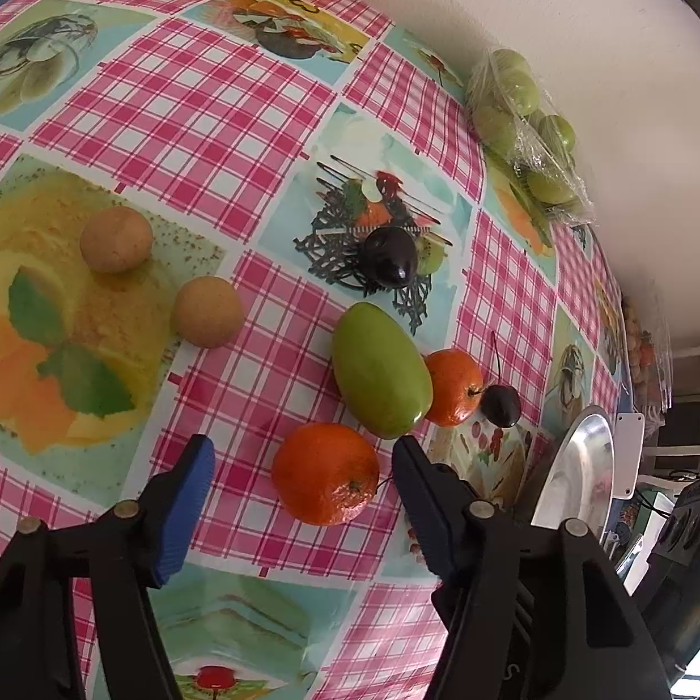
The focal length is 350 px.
Does the orange at (325, 468) fit in 8 centimetres of space side to side? Return JSON. -> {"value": true}
Of the green fruit at (432, 253) and the green mango at (382, 376), which has the smaller depth? Return JSON. -> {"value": "green mango"}
Would the green mango at (382, 376) make it through a 2 centimetres-wide passage? Return JSON. -> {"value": false}
Along whichever side is longest, how long is the green mango at (382, 376)? Use centimetres. Return JSON. -> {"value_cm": 5.2}
